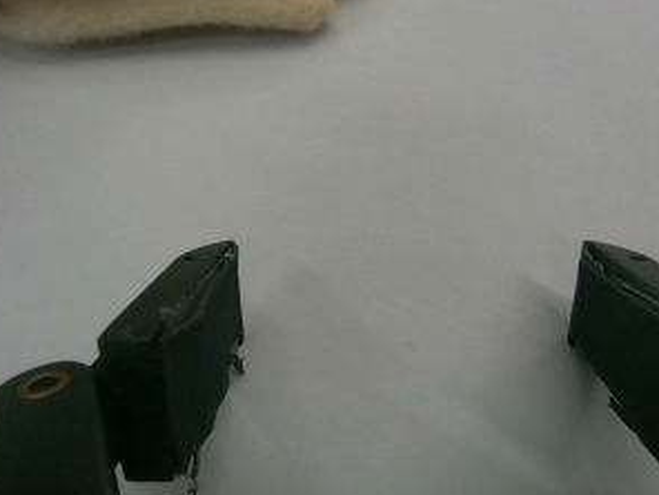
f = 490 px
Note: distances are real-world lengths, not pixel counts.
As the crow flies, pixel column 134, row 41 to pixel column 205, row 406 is thirteen centimetres.
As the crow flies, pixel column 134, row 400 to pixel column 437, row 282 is seven centimetres.
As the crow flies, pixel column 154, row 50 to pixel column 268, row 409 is twelve centimetres.
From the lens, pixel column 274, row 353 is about ten centimetres away.
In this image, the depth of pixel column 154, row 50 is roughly sixteen centimetres.
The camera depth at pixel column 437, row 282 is eleven centimetres.
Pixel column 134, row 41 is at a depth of sixteen centimetres.
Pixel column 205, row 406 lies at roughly seven centimetres from the camera.
